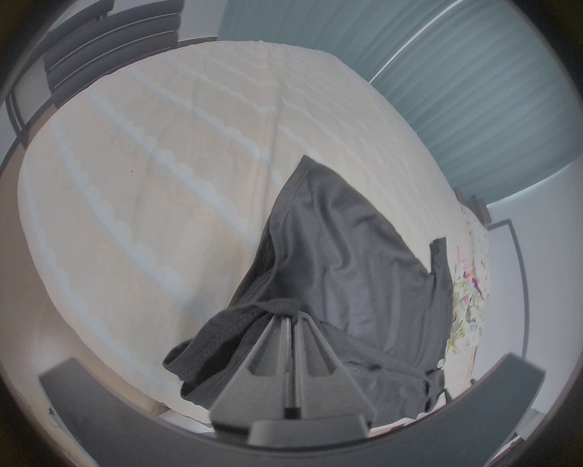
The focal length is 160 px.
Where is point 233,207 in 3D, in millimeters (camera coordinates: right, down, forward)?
(-53, -24, 140)

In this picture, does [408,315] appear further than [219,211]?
Yes

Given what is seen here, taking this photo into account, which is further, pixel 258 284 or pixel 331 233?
pixel 331 233

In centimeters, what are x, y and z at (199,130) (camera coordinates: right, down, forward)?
(-10.3, -11.7, 14.5)

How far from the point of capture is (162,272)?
0.328ft

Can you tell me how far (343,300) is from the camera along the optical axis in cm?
15.9

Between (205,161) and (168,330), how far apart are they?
15.5 cm

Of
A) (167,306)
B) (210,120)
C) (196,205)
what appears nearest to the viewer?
(167,306)

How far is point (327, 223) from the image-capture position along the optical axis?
17.5 cm

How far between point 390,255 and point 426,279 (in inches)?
5.75

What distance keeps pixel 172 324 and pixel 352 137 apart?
15.20 inches

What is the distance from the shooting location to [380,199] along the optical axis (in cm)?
25.4

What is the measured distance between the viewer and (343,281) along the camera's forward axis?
0.542 feet

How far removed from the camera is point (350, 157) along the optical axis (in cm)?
24.7

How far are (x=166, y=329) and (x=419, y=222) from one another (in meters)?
0.480

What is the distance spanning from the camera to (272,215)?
152 mm

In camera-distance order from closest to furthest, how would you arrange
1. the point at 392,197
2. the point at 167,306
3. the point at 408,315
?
1. the point at 167,306
2. the point at 408,315
3. the point at 392,197

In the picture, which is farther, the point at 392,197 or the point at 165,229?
the point at 392,197

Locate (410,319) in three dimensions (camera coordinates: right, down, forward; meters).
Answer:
(0.204, 0.147, 0.209)

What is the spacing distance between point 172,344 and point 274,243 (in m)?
0.120

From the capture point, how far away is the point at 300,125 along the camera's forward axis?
21.8cm

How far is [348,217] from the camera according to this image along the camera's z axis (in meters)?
0.190

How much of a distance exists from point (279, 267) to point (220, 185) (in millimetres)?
95
